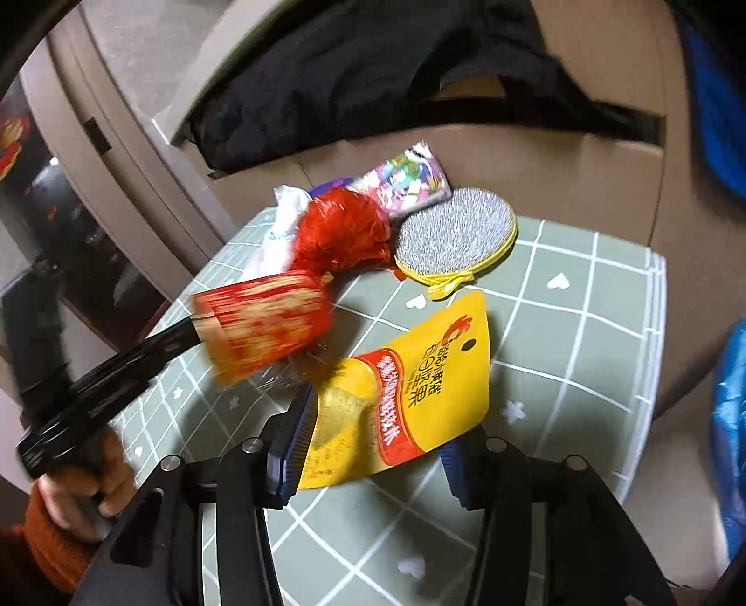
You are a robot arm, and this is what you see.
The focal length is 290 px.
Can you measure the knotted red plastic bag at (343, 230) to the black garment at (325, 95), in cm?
15.8
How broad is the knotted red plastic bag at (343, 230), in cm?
7.6
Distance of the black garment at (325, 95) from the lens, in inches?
8.7
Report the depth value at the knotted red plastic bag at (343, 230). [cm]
20.8
